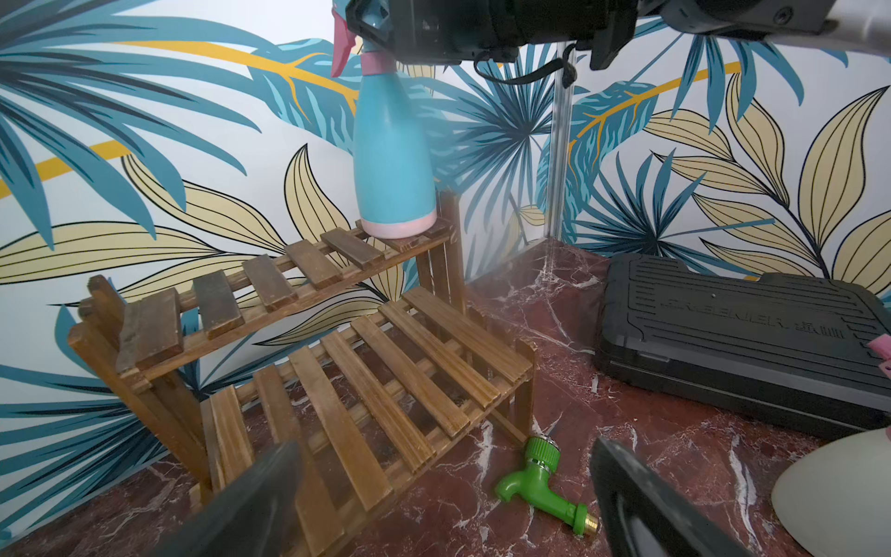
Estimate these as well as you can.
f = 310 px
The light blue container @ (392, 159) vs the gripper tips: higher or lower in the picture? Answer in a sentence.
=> In the picture, the light blue container @ (392, 159) appears higher than the gripper tips.
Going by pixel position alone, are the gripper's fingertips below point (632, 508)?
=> No.
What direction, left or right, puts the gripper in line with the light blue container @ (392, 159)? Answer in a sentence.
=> With the gripper as reference, the light blue container @ (392, 159) sits to the left.
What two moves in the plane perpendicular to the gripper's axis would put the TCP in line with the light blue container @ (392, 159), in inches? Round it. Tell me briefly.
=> Go 2 in to the left and 2 in up.
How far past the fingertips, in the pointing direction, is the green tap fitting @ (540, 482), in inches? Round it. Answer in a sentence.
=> Counting only the direction the gripper points, the green tap fitting @ (540, 482) is ahead of the jaw tips by 6 in.
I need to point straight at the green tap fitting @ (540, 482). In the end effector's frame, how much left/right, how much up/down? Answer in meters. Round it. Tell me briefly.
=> You'd move 0.11 m to the right and 0.27 m down.
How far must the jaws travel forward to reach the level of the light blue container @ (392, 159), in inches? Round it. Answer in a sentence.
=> The forward offset of the light blue container @ (392, 159) from the gripper's fingertips along the gripper's pointing direction is 9 in.
